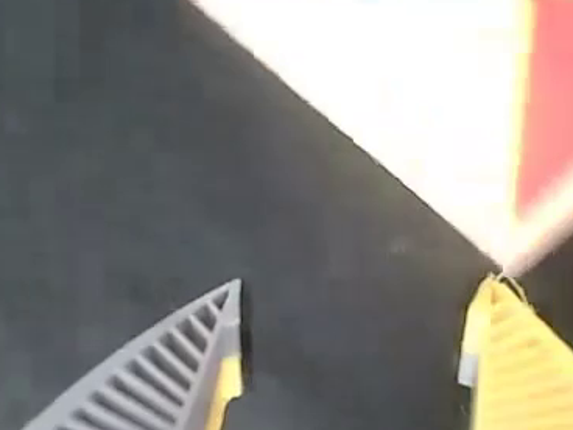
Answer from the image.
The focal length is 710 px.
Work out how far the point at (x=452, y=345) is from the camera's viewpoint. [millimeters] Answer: 213mm.
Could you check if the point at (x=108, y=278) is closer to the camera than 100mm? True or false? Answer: False.
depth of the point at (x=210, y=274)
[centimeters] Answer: 20.8cm.
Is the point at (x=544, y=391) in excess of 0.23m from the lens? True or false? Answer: False.
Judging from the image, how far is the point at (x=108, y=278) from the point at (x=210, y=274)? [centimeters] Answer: 3.0cm.
